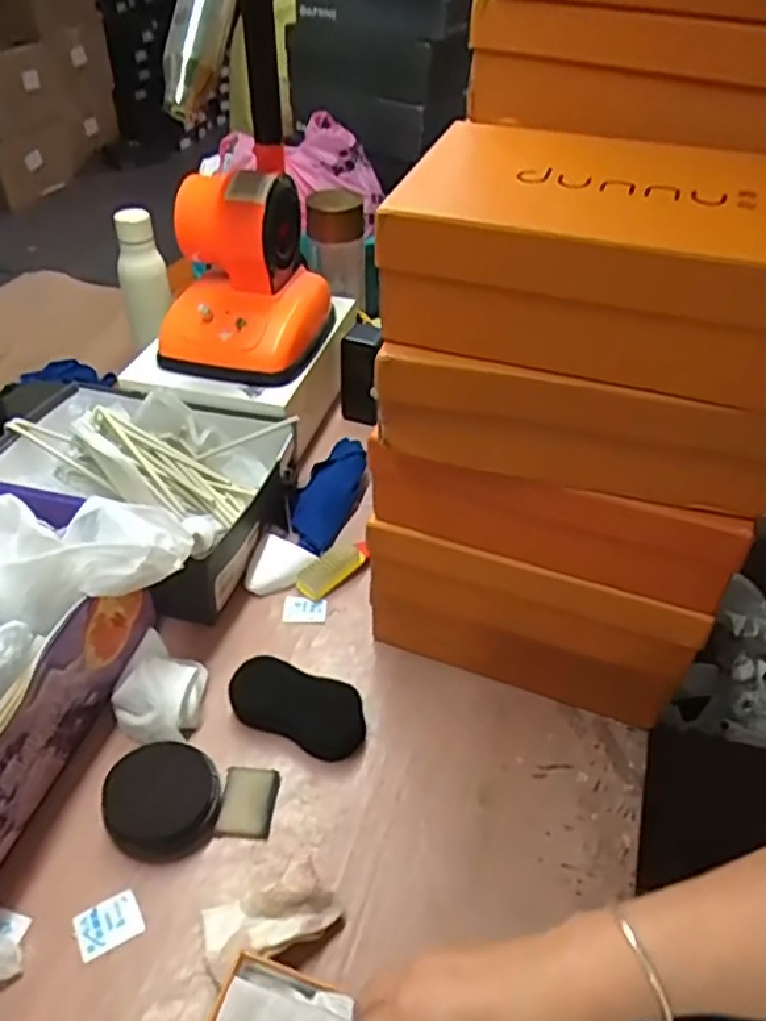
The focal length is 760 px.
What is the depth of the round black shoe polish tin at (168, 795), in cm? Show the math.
Opposite edges: (161, 742), (160, 863)
Physical size ≈ 10.1 cm
Apparent size = √((161 - 160)² + (863 - 742)²) = 121 px
Depth = focal length × physical size / apparent size = 760 × 10.1 / 121 = 63.4 cm
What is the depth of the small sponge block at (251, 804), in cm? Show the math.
Opposite edges: (256, 767), (240, 839)
Physical size ≈ 6.2 cm
Apparent size = √((256 - 240)² + (839 - 767)²) = 74 px
Depth = focal length × physical size / apparent size = 760 × 6.2 / 74 = 63.7 cm
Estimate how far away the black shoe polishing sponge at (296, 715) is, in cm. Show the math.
Opposite edges: (228, 683), (366, 733)
Physical size ≈ 13.4 cm
Apparent size = √((366 - 228)² + (733 - 683)²) = 147 px
Depth = focal length × physical size / apparent size = 760 × 13.4 / 147 = 69.3 cm
